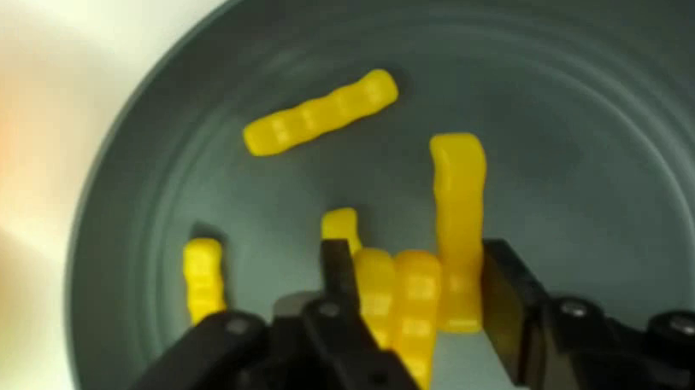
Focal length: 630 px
quick q: pixel (423, 53) under 400 millimeters from the cam? Reply YES or NO. YES.
Is pixel (501, 283) nearer than 70 millimeters to the camera or not? Reply YES or NO. NO.
Any idea how far pixel (23, 223) is from pixel (355, 117) (mm)? 130 millimeters.
Guess how far pixel (355, 117) is from the lens. Use mm. 210 millimeters.
Along the viewing direction, how far away is pixel (101, 213) (mm)? 197 millimeters.
I'd like the distance from the camera to pixel (23, 223). Use mm. 226 millimeters.
What is the distance between pixel (101, 213) and pixel (501, 283), measured point to point (mm)? 125 millimeters.
From this vantage point, how far off is pixel (88, 320) (mm)? 202 millimeters.
